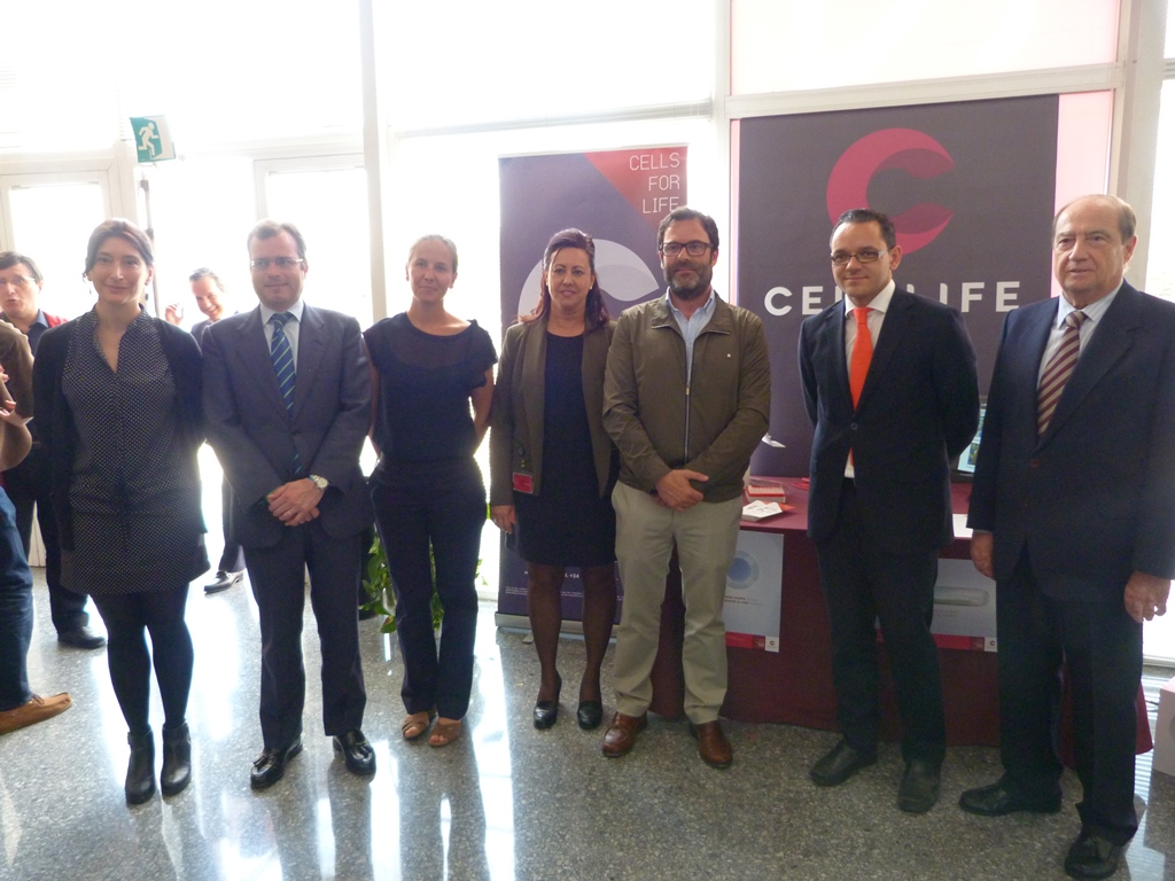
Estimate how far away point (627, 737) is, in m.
2.824
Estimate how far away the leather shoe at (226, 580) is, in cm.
475.1
